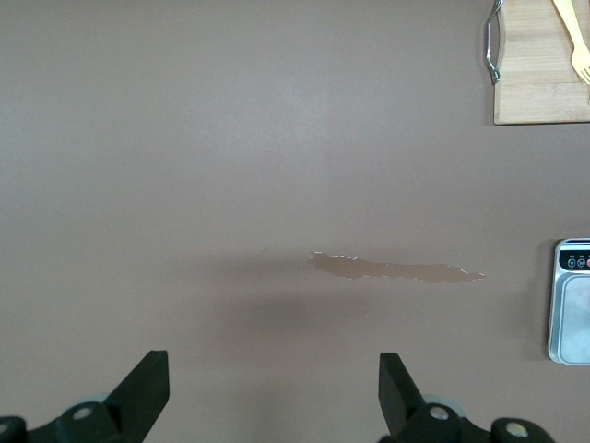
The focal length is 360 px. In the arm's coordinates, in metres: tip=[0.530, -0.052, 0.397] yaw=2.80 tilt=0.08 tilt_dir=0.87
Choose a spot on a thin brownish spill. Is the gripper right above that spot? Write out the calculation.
Thin brownish spill: at (348, 268)
Going straight down, the gripper lands at: (298, 223)
Offset right in the image ≈ 0.079 m
Offset up in the image ≈ -0.074 m
Image right, in the arm's axes = (cos(yaw), sin(yaw)) = (cos(2.80), sin(2.80)) = (-0.942, 0.335)
Image up, in the arm's axes = (-sin(yaw), cos(yaw)) = (-0.335, -0.942)
Move = offset right × image right + offset up × image up = 0.079 × (-0.942, 0.335) + (-0.074) × (-0.335, -0.942) = (-0.050, 0.096) m
Goal = tip + move = (0.530, -0.052) + (-0.050, 0.096) = (0.480, 0.044) m
Distance to move = √((-0.050)² + 0.096²) = 0.108 m
Lined up (within 0.02 m)? 0.108 ≥ 0.02, so no
